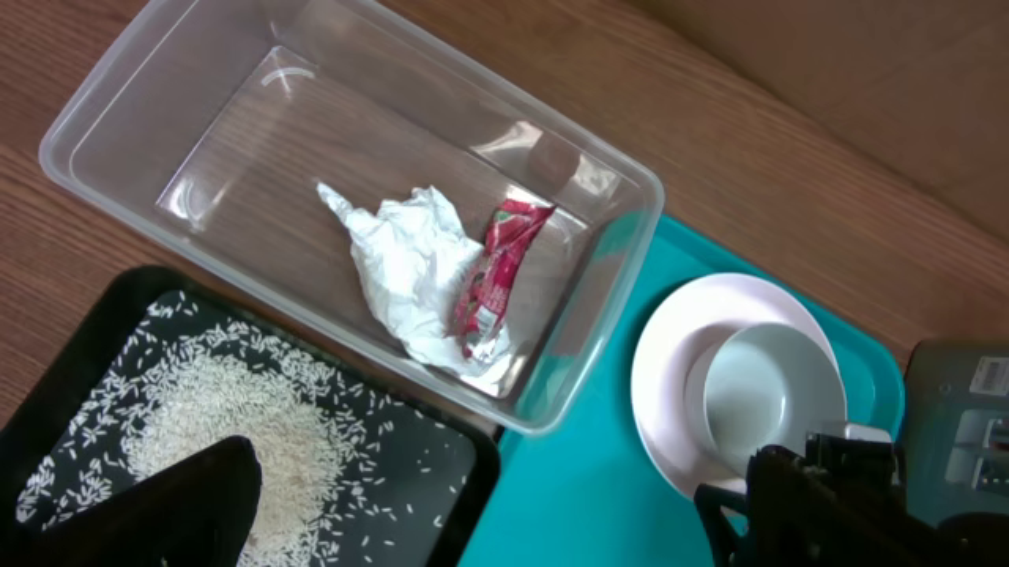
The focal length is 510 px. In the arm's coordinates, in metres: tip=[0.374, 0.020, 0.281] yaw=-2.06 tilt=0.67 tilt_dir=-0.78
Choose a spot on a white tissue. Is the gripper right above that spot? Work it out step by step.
White tissue: at (415, 254)
Spot straight below the gripper: (416, 402)
Offset right in the image ≈ -0.007 m
Offset up in the image ≈ 0.100 m
Image right, in the arm's axes = (cos(yaw), sin(yaw)) = (cos(-2.06), sin(-2.06)) = (-0.470, -0.883)
Image up, in the arm's axes = (-sin(yaw), cos(yaw)) = (0.883, -0.470)
Move = offset right × image right + offset up × image up = -0.007 × (-0.470, -0.883) + 0.100 × (0.883, -0.470) = (0.092, -0.041) m
New position = tip + move = (0.374, 0.020) + (0.092, -0.041) = (0.466, -0.021) m
Length of the move = √(0.092² + (-0.041)²) = 0.101 m
Lined up (within 0.02 m)? 0.101 ≥ 0.02, so no
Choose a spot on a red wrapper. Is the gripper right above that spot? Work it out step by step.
Red wrapper: at (521, 218)
Spot straight below the gripper: (416, 402)
Offset right in the image ≈ 0.073 m
Offset up in the image ≈ 0.138 m
Image right, in the arm's axes = (cos(yaw), sin(yaw)) = (cos(-2.06), sin(-2.06)) = (-0.470, -0.883)
Image up, in the arm's axes = (-sin(yaw), cos(yaw)) = (0.883, -0.470)
Move = offset right × image right + offset up × image up = 0.073 × (-0.470, -0.883) + 0.138 × (0.883, -0.470) = (0.088, -0.129) m
New position = tip + move = (0.374, 0.020) + (0.088, -0.129) = (0.462, -0.109) m
Length of the move = √(0.088² + (-0.129)²) = 0.156 m
Lined up (within 0.02 m)? 0.156 ≥ 0.02, so no
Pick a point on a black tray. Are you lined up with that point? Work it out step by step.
Black tray: at (92, 353)
Spot straight below the gripper: (416, 402)
Offset right in the image ≈ -0.208 m
Offset up in the image ≈ 0.031 m
Image right, in the arm's axes = (cos(yaw), sin(yaw)) = (cos(-2.06), sin(-2.06)) = (-0.470, -0.883)
Image up, in the arm's axes = (-sin(yaw), cos(yaw)) = (0.883, -0.470)
Move = offset right × image right + offset up × image up = -0.208 × (-0.470, -0.883) + 0.031 × (0.883, -0.470) = (0.125, 0.169) m
New position = tip + move = (0.374, 0.020) + (0.125, 0.169) = (0.499, 0.189) m
Length of the move = √(0.125² + 0.169²) = 0.210 m
Lined up (within 0.02 m)? 0.210 ≥ 0.02, so no
